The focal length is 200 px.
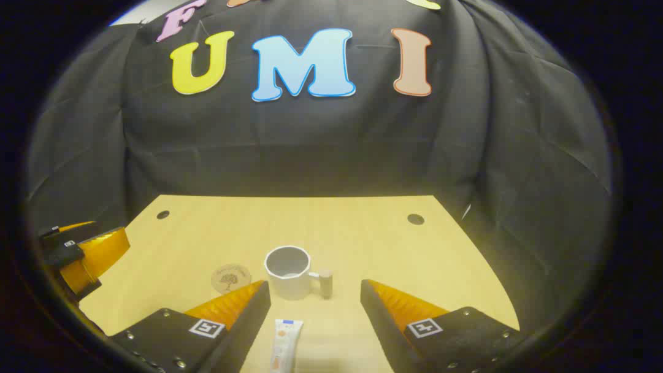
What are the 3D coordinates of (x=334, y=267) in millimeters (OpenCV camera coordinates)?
(9, 212, 419)

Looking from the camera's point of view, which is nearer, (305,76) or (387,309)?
(387,309)

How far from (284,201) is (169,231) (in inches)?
16.54

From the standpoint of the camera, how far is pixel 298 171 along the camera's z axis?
0.715 metres

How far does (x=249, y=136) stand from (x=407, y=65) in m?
0.647

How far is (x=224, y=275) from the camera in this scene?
1.168 ft

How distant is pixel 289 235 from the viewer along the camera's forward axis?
51.2 cm

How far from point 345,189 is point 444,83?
0.644m

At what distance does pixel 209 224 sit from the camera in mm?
511

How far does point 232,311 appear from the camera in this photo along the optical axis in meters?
0.081

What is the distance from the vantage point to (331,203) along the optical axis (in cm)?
65.6

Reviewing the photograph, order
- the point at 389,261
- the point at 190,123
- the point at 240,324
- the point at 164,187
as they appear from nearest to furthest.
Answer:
the point at 240,324
the point at 389,261
the point at 190,123
the point at 164,187

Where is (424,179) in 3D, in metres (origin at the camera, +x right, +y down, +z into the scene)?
(0.408, -0.037, 0.798)

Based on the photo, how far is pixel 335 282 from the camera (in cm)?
38.0

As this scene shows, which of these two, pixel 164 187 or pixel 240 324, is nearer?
pixel 240 324

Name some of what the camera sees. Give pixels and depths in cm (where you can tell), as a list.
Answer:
- coaster (231, 278): 35.2 cm
- white toothpaste tube (284, 351)
- cup (287, 271): 35.9 cm

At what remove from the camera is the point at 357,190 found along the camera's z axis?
78.0cm

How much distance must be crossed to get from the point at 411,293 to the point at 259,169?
665mm
